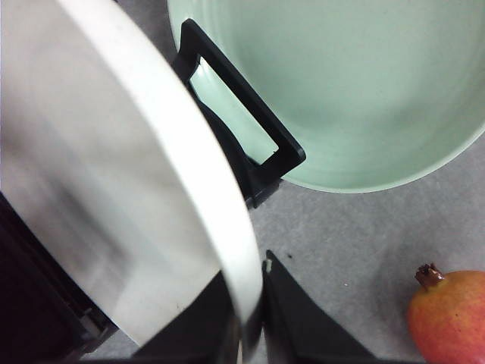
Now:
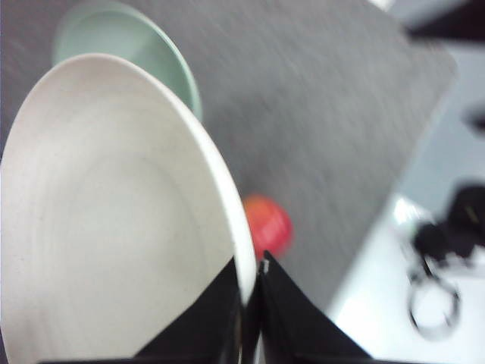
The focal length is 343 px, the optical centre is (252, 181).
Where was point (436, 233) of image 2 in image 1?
out of view
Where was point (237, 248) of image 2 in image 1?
moved
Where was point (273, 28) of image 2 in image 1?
out of view
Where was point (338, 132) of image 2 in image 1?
out of view
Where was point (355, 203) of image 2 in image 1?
out of view
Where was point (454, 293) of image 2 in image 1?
out of view
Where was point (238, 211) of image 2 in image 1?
moved
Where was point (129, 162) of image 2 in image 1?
out of view
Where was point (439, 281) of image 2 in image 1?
out of view
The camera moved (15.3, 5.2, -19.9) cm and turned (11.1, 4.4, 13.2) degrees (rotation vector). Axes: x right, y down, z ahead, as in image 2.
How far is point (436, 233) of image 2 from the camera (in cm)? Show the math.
In image 1: out of view, so can't triangulate
Depth by eye ~ 47.4 cm
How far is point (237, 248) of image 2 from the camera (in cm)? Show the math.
In image 1: it moved, so can't triangulate
Depth by eye ~ 10.2 cm
